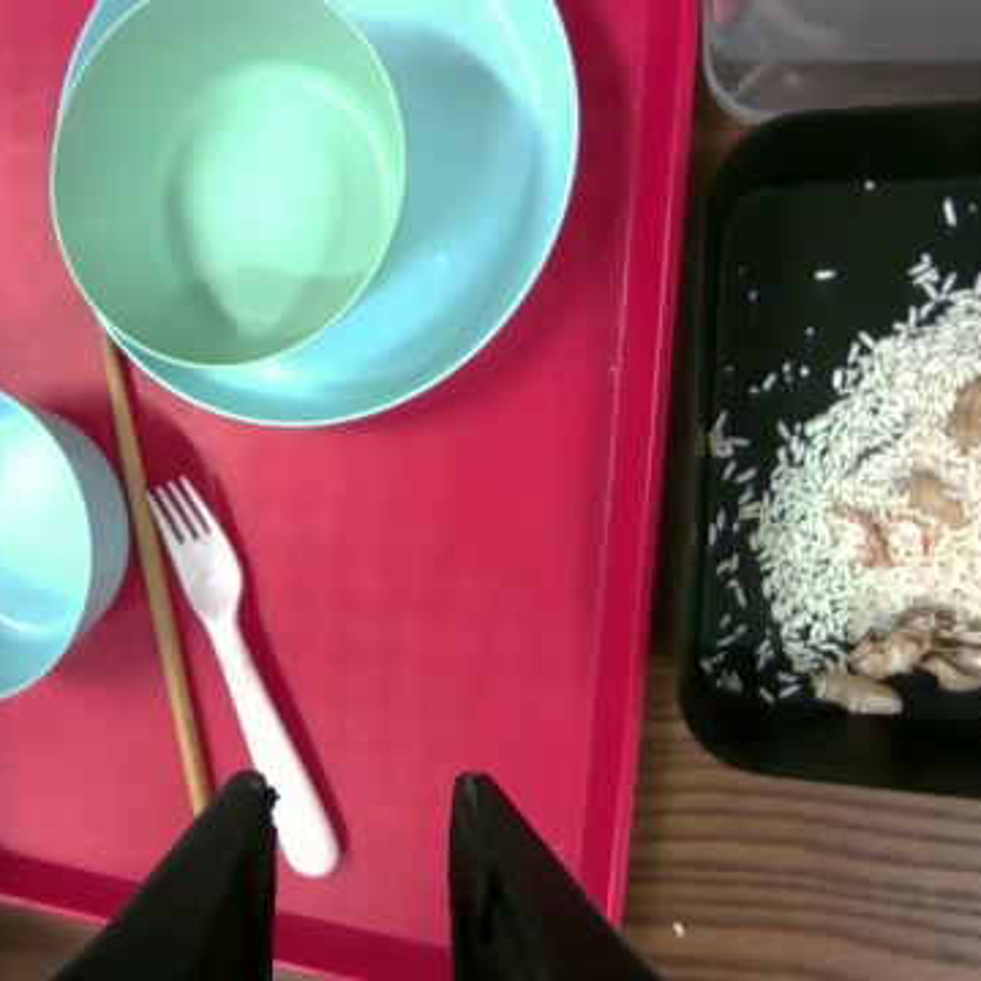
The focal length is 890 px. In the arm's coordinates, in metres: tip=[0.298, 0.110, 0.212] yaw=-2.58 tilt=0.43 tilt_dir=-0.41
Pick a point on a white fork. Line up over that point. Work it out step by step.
White fork: pixel (238, 655)
Where the gripper would land: (523, 542)
Offset right in the picture ≈ -0.105 m
Offset up in the picture ≈ -0.046 m
Picture right, in the arm's axes = (cos(yaw), sin(yaw)) = (cos(-2.58), sin(-2.58)) = (-0.846, -0.533)
Picture up, in the arm's axes = (-sin(yaw), cos(yaw)) = (0.533, -0.846)
Move = offset right × picture right + offset up × picture up = -0.105 × (-0.846, -0.533) + (-0.046) × (0.533, -0.846) = (0.064, 0.095) m
Target = tip + move = (0.298, 0.110) + (0.064, 0.095) = (0.362, 0.205) m
Length of the move = √(0.064² + 0.095²) = 0.115 m
Lined up before moving (within 0.02 m)? 0.115 ≥ 0.02, so no
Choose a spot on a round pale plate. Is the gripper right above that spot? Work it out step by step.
Round pale plate: pixel (505, 189)
Where the gripper would land: (523, 542)
Offset right in the picture ≈ -0.006 m
Offset up in the picture ≈ 0.117 m
Picture right, in the arm's axes = (cos(yaw), sin(yaw)) = (cos(-2.58), sin(-2.58)) = (-0.846, -0.533)
Picture up, in the arm's axes = (-sin(yaw), cos(yaw)) = (0.533, -0.846)
Move = offset right × picture right + offset up × picture up = -0.006 × (-0.846, -0.533) + 0.117 × (0.533, -0.846) = (0.067, -0.096) m
Target = tip + move = (0.298, 0.110) + (0.067, -0.096) = (0.365, 0.014) m
Length of the move = √(0.067² + (-0.096)²) = 0.117 m
Lined up (within 0.02 m)? 0.117 ≥ 0.02, so no
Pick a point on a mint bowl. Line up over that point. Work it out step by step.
Mint bowl: pixel (224, 178)
Where the gripper would land: (523, 542)
Offset right in the picture ≈ -0.108 m
Offset up in the picture ≈ 0.129 m
Picture right, in the arm's axes = (cos(yaw), sin(yaw)) = (cos(-2.58), sin(-2.58)) = (-0.846, -0.533)
Picture up, in the arm's axes = (-sin(yaw), cos(yaw)) = (0.533, -0.846)
Move = offset right × picture right + offset up × picture up = -0.108 × (-0.846, -0.533) + 0.129 × (0.533, -0.846) = (0.160, -0.052) m
Target = tip + move = (0.298, 0.110) + (0.160, -0.052) = (0.458, 0.058) m
Length of the move = √(0.160² + (-0.052)²) = 0.168 m
Lined up before moving (within 0.02 m)? 0.168 ≥ 0.02, so no
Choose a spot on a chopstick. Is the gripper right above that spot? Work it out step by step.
Chopstick: pixel (151, 570)
Where the gripper would land: (523, 542)
Offset right in the picture ≈ -0.141 m
Offset up in the picture ≈ -0.016 m
Picture right, in the arm's axes = (cos(yaw), sin(yaw)) = (cos(-2.58), sin(-2.58)) = (-0.846, -0.533)
Picture up, in the arm's axes = (-sin(yaw), cos(yaw)) = (0.533, -0.846)
Move = offset right × picture right + offset up × picture up = -0.141 × (-0.846, -0.533) + (-0.016) × (0.533, -0.846) = (0.111, 0.089) m
Target = tip + move = (0.298, 0.110) + (0.111, 0.089) = (0.409, 0.199) m
Length of the move = √(0.111² + 0.089²) = 0.142 m
Lined up (within 0.02 m)? 0.142 ≥ 0.02, so no
